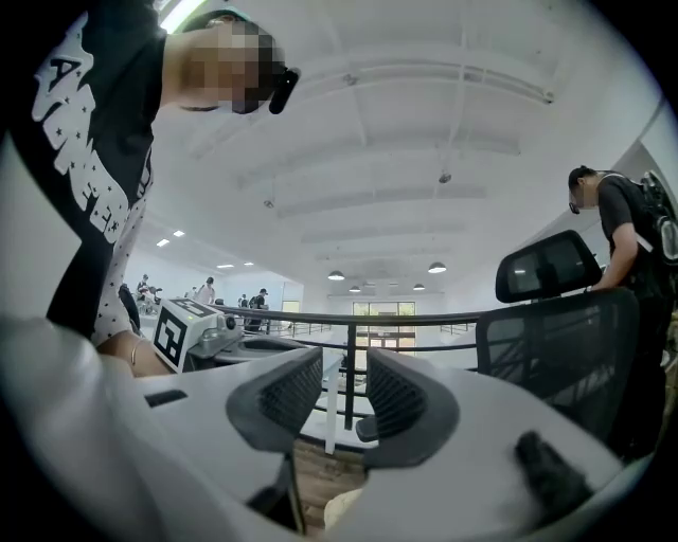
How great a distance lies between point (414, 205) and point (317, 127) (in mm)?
2898

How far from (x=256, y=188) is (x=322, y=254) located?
11.637 ft

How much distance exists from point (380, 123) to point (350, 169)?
3.651ft

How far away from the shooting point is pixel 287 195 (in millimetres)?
3594

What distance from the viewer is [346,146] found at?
7.702 ft

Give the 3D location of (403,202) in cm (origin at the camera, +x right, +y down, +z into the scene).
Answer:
(150.0, -166.6, 365.0)

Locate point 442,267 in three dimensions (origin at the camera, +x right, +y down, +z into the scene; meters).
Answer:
(2.836, -0.072, 4.114)

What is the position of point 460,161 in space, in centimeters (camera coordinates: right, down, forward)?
(222.6, -205.4, 226.3)

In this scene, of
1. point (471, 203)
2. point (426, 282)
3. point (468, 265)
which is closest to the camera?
point (471, 203)

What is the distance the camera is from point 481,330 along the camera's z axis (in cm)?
45.2

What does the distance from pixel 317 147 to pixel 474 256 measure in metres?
4.951

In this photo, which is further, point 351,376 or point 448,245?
point 448,245

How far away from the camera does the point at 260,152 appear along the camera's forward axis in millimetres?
2332

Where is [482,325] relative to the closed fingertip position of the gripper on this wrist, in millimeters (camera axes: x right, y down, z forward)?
(521, 152, 351)

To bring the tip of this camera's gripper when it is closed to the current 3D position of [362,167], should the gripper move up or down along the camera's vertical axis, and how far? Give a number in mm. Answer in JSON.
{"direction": "up", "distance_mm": 2059}

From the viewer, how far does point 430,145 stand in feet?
6.698

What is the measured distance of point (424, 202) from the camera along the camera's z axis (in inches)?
140.62

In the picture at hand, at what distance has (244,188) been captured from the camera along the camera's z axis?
3019 millimetres

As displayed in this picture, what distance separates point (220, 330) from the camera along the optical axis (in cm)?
17.8

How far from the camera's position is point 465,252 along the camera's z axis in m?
4.425

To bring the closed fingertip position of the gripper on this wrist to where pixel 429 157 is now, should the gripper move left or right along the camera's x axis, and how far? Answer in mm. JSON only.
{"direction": "right", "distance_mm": 1610}

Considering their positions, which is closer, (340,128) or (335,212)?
(340,128)

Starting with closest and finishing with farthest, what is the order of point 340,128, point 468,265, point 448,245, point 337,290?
point 340,128 < point 468,265 < point 448,245 < point 337,290

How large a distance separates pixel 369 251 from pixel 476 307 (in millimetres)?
4170

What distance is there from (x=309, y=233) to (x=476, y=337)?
5.358m

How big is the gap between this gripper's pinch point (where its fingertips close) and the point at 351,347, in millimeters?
1133

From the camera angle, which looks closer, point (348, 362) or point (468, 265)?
point (348, 362)
